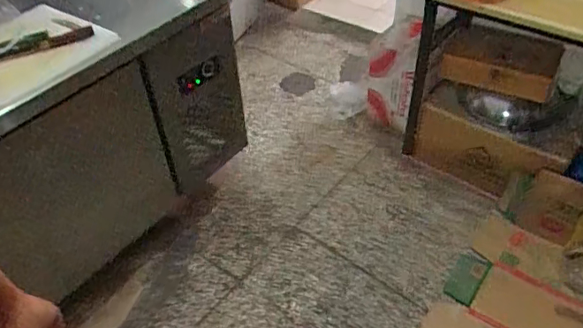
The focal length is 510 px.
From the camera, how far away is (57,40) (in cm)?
120.5

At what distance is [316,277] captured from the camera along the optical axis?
173.1 cm

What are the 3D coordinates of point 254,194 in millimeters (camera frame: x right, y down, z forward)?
(-142, 116, 1965)

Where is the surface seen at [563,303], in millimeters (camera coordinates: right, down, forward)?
(893, 459, 1705)

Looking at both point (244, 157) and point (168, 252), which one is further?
point (244, 157)

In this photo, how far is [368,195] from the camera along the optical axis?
1.974 metres

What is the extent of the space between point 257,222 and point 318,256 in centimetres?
26.8

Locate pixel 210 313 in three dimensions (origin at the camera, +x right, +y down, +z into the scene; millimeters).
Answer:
(-262, 483, 1639)

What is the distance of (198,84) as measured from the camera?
1.529 m

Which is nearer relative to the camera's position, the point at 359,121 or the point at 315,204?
the point at 315,204

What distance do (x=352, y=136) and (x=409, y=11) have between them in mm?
677

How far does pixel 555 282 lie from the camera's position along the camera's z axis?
1732 mm

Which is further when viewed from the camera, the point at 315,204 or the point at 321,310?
the point at 315,204

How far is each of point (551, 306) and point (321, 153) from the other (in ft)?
3.269

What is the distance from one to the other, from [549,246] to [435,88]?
2.244 ft

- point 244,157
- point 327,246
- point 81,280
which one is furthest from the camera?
point 244,157

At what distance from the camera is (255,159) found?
2093mm

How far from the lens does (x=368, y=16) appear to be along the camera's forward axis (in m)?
2.375

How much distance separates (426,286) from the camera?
1719 mm

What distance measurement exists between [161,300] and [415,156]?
1.111 metres

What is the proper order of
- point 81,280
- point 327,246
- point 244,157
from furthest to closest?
point 244,157 → point 327,246 → point 81,280

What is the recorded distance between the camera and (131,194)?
5.172 feet

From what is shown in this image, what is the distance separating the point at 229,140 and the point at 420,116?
0.742 m
